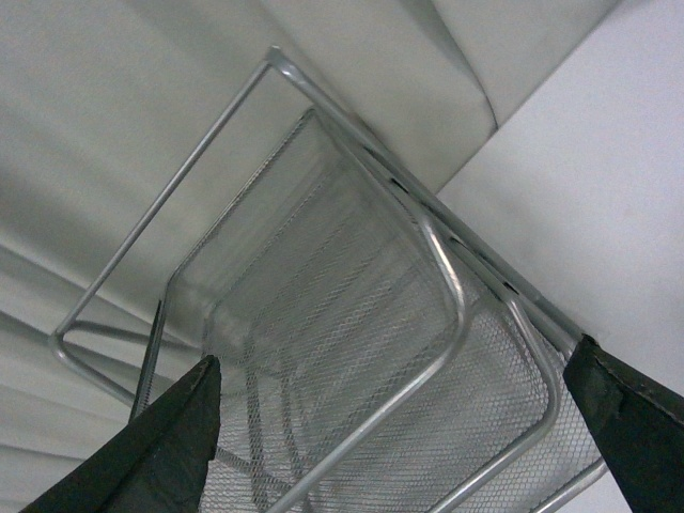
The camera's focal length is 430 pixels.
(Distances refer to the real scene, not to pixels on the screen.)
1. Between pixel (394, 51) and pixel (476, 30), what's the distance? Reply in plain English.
The direct distance between pixel (394, 51) and pixel (476, 30) works out to 8.7 cm.
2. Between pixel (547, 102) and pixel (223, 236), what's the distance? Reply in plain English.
The direct distance between pixel (547, 102) and pixel (223, 236) works out to 38.9 cm.
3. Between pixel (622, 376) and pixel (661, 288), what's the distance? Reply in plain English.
The direct distance between pixel (622, 376) and pixel (661, 288) works out to 26.9 cm.
